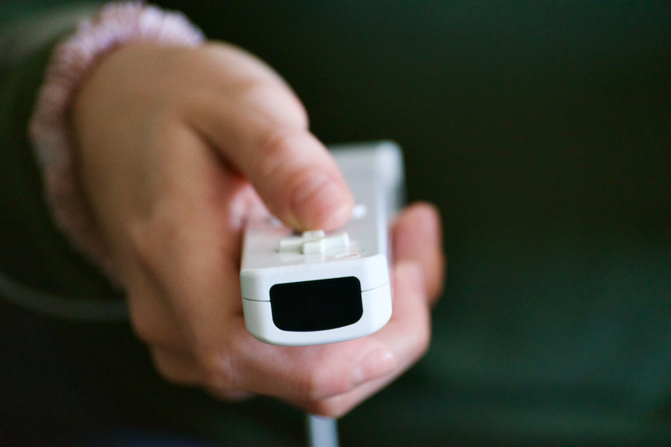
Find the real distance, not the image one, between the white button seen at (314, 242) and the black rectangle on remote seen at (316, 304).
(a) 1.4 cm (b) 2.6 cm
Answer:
b
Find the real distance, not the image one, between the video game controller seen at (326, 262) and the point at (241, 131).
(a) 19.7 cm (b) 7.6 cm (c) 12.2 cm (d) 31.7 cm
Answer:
b
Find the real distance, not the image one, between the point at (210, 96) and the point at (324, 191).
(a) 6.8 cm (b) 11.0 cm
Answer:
a
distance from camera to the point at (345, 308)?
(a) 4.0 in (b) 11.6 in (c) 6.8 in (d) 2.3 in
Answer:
c
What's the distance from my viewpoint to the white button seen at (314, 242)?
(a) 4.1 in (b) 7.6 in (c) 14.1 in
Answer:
b
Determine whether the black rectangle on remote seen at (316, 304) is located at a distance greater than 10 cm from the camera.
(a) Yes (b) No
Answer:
a
